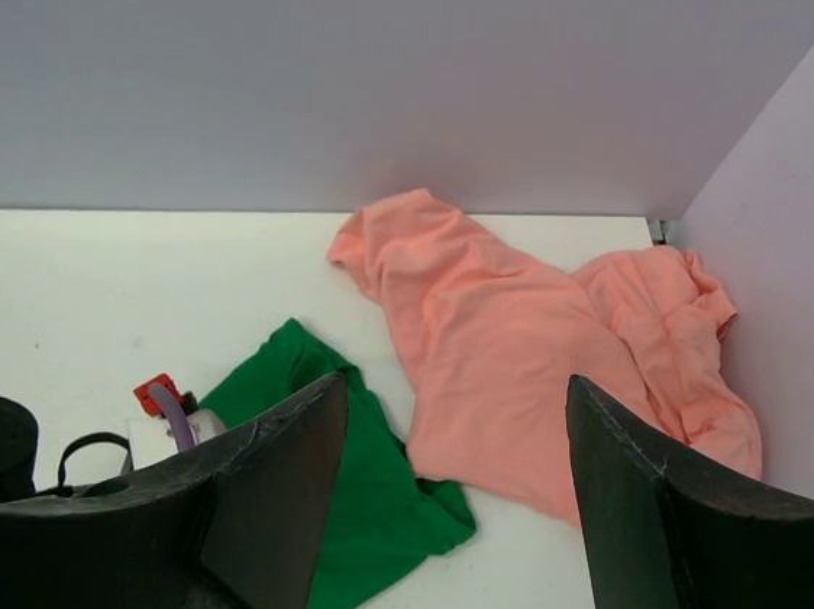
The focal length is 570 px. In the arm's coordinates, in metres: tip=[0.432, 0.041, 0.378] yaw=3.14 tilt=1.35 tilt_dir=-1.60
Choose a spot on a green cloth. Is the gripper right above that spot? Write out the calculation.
Green cloth: pixel (391, 520)
Going straight down, the gripper lands at: (419, 536)
Gap right in the image ≈ -0.023 m
Gap up in the image ≈ 0.012 m
Image right, in the arm's axes = (cos(yaw), sin(yaw)) = (cos(3.14), sin(3.14)) = (-1.000, 0.002)
Image up, in the arm's axes = (-sin(yaw), cos(yaw)) = (-0.002, -1.000)
Move = gap right * image right + gap up * image up = -0.023 * (-1.000, 0.002) + 0.012 * (-0.002, -1.000) = (0.023, -0.012) m
New position = tip + move = (0.432, 0.041) + (0.023, -0.012) = (0.455, 0.029) m
Distance to move = sqrt(0.023^2 + (-0.012)^2) = 0.026 m
Lined up (within 0.02 m)? 0.026 >= 0.02, so no
